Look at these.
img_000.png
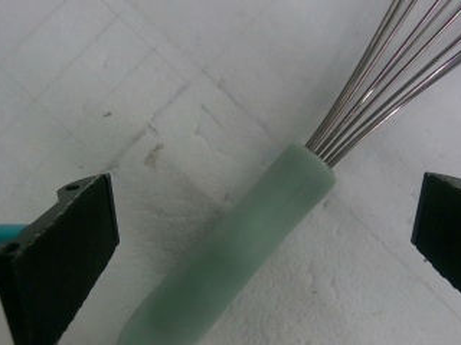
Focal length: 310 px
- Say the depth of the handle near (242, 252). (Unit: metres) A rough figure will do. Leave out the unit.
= 0.11
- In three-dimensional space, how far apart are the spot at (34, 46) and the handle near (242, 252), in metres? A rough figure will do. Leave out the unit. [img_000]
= 0.11
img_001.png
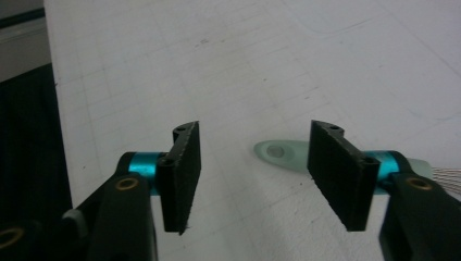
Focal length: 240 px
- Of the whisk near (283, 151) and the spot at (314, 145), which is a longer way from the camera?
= whisk near (283, 151)
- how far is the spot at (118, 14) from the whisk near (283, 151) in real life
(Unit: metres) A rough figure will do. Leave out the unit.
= 0.26
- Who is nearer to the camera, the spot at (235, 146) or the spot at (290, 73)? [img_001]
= spot at (235, 146)
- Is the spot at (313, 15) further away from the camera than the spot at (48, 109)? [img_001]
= nope
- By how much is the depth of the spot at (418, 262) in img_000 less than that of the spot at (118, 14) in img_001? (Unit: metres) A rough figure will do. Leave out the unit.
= 0.15
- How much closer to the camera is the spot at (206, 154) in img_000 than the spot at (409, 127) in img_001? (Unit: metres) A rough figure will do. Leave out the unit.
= 0.08
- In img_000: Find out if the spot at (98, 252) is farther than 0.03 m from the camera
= yep
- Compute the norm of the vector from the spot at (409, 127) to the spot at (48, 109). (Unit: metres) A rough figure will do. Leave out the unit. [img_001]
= 0.48
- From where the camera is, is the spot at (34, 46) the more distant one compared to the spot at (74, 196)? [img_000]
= yep
